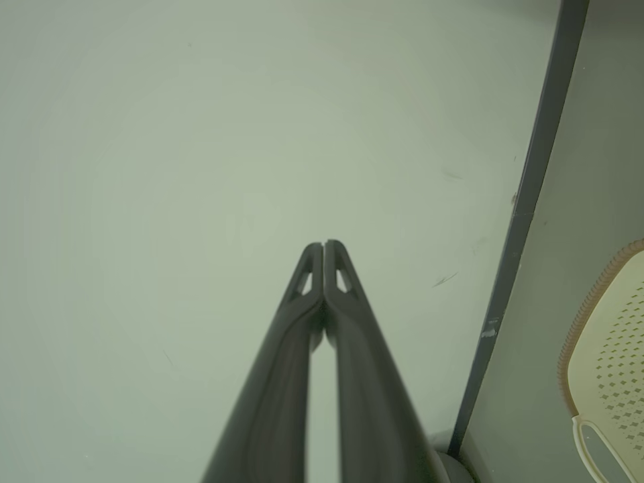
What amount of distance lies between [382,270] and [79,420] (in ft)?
2.674

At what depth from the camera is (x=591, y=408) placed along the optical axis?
1.346 feet

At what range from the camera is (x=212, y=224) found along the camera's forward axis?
56.4 centimetres

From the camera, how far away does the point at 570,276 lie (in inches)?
22.28

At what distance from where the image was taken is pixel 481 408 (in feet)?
3.049

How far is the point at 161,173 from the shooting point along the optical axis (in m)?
0.492

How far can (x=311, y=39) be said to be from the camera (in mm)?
431

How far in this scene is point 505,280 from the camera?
74.6 centimetres

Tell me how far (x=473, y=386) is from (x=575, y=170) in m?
0.687

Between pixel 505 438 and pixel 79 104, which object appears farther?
pixel 505 438

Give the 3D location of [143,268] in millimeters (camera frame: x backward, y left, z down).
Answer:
(-584, 321, 49)

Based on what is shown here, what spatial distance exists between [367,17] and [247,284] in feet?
1.587

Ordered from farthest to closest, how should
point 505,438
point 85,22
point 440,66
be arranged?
point 505,438 > point 440,66 > point 85,22

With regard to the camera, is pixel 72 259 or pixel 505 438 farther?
pixel 505 438

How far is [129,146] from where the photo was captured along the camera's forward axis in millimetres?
460

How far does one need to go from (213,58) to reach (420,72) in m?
0.289

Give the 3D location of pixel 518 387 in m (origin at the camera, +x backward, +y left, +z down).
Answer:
(-0.758, -0.445, 0.331)

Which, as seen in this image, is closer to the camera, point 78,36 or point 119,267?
point 78,36

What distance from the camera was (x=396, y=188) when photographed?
58.2cm

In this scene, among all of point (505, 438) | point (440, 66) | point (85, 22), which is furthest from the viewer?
point (505, 438)

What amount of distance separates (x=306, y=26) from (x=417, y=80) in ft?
0.577

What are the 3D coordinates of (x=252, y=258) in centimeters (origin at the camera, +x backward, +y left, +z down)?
(-61.9, 12.9, 3.2)

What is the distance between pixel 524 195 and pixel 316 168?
1.288 feet
